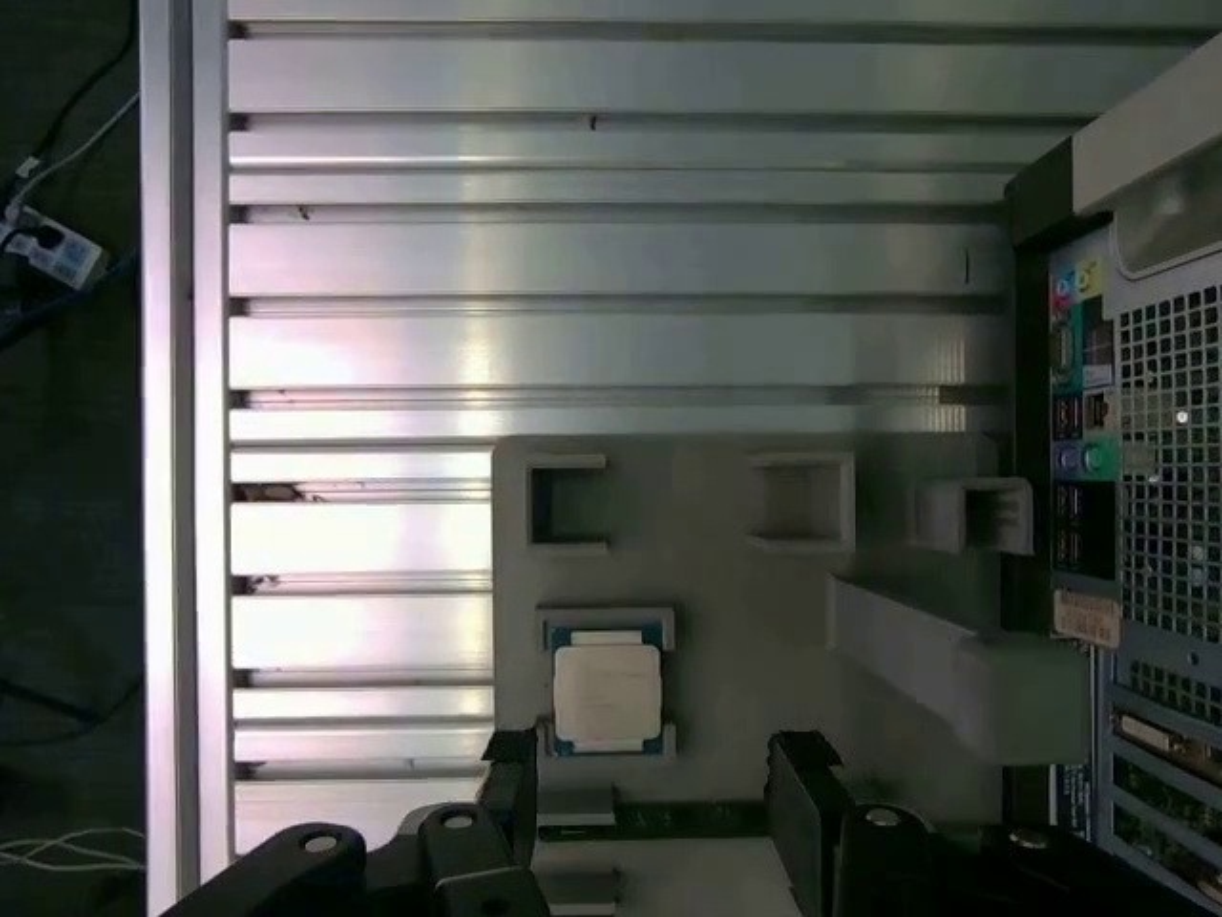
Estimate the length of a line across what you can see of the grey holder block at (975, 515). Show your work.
Real span: about 4.6 cm
Opposite edges: (909, 515), (1032, 515)
Apparent span = 1032 - 909 = 123 px
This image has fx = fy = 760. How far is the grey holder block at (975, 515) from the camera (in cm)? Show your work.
Distance = focal length * real span / apparent span = 760 * 4.6 / 123 = 28.4 cm
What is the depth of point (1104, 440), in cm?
27.7
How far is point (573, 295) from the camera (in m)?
0.32
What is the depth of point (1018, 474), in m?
0.31
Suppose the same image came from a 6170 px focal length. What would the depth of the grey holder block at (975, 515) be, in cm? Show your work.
Distance = focal length * real span / apparent span = 6170 * 4.6 / 123 = 230.7 cm
